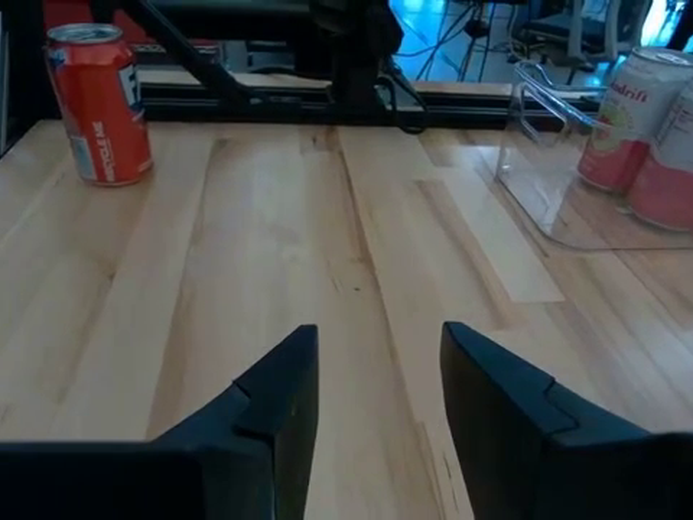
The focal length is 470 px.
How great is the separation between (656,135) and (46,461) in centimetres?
50.0

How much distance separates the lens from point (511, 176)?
0.492 m

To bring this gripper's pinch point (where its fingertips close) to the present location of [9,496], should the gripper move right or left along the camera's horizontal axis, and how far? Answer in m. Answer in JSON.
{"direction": "left", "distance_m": 0.033}

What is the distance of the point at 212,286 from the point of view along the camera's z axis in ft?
1.064

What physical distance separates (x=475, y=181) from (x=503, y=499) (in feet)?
1.431

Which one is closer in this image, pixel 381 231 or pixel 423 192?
pixel 381 231

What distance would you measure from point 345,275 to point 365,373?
89 millimetres

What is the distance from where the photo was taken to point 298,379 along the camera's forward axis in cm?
7.7

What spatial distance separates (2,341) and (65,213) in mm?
143

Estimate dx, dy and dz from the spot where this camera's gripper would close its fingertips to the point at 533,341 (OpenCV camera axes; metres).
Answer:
(0.116, 0.034, 0.201)

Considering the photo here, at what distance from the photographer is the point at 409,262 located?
36.5cm

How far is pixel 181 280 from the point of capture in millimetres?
325

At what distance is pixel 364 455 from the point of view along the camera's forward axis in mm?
236

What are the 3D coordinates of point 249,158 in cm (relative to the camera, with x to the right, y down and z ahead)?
(-10.0, -10.4, 48.0)

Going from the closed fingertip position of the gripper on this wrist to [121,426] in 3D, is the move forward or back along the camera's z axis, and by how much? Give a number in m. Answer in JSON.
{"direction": "forward", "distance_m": 0.125}

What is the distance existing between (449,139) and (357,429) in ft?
1.323

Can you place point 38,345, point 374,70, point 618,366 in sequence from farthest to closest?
point 374,70
point 618,366
point 38,345

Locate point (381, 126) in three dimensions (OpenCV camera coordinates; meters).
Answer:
(0.042, -0.162, 0.573)

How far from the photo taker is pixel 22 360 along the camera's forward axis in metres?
0.260

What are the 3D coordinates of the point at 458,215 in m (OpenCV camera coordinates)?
(0.099, -0.039, 0.426)

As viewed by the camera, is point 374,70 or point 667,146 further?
point 374,70

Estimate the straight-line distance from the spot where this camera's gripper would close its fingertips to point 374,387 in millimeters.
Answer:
169

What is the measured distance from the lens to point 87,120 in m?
0.369

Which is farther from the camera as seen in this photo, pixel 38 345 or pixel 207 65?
pixel 207 65

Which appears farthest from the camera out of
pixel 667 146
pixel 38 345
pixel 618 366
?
pixel 667 146

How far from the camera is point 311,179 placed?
1.493ft

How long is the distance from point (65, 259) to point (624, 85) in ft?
1.598
